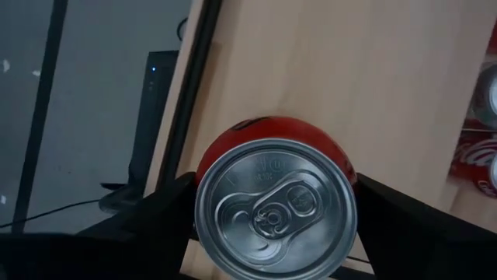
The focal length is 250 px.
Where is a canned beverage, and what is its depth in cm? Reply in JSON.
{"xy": [276, 213], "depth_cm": 8.1}
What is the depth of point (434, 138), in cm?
19.9
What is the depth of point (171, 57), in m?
0.728
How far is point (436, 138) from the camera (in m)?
0.199
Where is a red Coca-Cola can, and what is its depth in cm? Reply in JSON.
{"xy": [474, 167], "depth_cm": 23.7}
